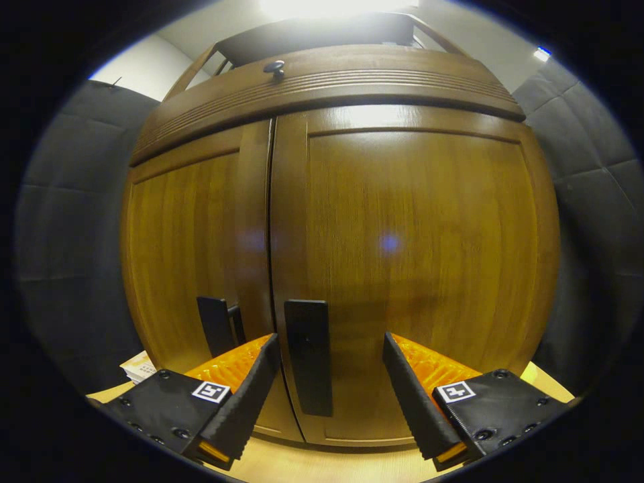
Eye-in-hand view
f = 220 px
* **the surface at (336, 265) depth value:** 13.7 centimeters
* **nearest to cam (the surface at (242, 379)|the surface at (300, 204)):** the surface at (242, 379)
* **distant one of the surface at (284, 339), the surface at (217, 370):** the surface at (284, 339)
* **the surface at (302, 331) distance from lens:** 12.6 centimeters
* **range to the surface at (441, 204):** 12.4 centimeters
